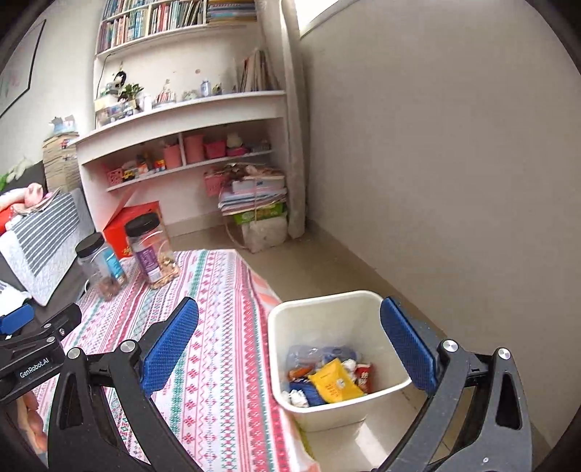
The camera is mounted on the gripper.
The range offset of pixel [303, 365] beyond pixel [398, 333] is 37.8 centimetres.
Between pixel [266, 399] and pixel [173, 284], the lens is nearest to pixel [266, 399].
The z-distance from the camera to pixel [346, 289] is 81.8 centimetres.
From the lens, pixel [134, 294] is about 45.1 centimetres away.
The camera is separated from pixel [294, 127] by 89.2 centimetres.
